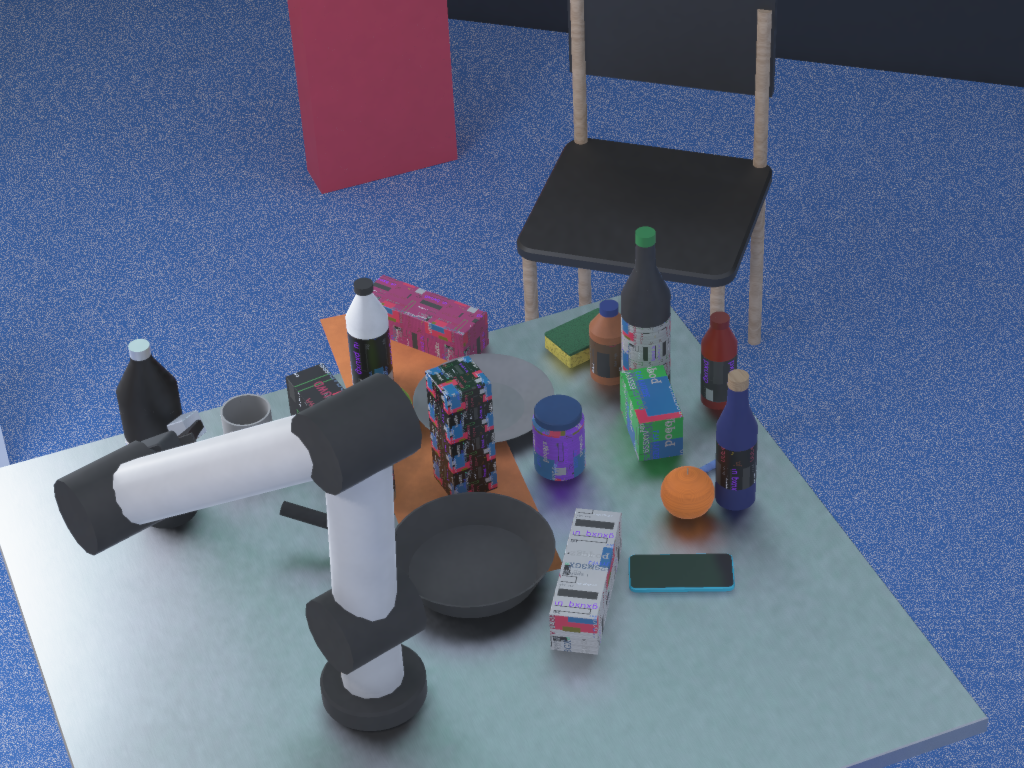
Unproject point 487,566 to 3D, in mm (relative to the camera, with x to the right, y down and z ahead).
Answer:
(-35, 263, 3275)

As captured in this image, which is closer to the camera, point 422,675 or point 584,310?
point 422,675

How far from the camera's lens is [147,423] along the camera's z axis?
3244mm

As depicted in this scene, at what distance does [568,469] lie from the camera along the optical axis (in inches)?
133.78

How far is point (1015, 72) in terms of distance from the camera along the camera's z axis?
223.29 inches

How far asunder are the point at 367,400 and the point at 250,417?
2.574 feet

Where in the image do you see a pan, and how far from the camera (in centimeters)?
[467, 551], 330.1 centimeters

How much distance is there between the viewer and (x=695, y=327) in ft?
16.370

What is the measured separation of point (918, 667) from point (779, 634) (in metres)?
0.195

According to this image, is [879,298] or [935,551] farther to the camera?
[879,298]

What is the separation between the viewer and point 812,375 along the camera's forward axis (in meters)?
4.844

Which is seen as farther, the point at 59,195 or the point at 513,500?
the point at 59,195

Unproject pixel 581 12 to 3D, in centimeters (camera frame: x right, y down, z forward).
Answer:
(13.9, -74.2, 454.4)

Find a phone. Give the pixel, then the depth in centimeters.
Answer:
(681, 572), 324.3 centimeters

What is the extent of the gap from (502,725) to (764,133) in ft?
6.223

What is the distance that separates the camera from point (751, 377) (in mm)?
4847

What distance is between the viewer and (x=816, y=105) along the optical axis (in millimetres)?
5666

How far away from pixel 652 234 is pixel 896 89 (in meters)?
2.498

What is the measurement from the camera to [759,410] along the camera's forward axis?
476.2 centimetres
